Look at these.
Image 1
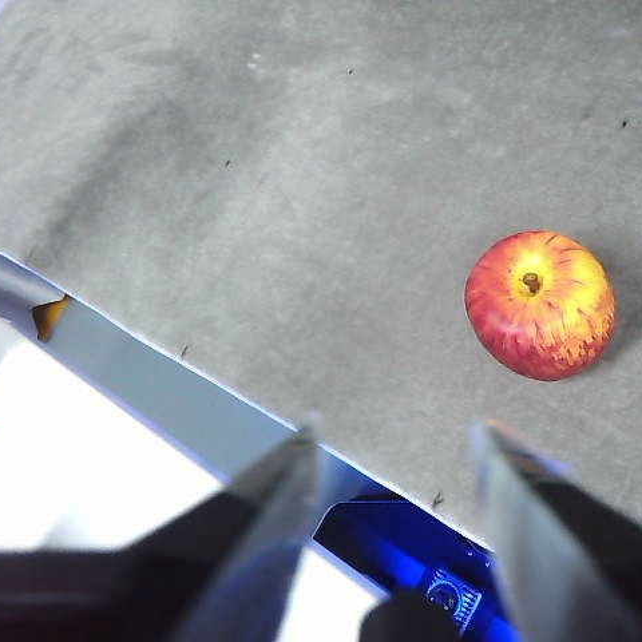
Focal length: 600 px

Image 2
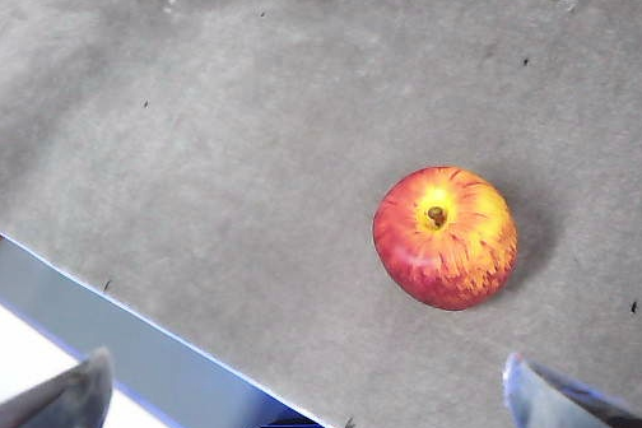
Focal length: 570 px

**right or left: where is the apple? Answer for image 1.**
right

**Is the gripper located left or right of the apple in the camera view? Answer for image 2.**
left

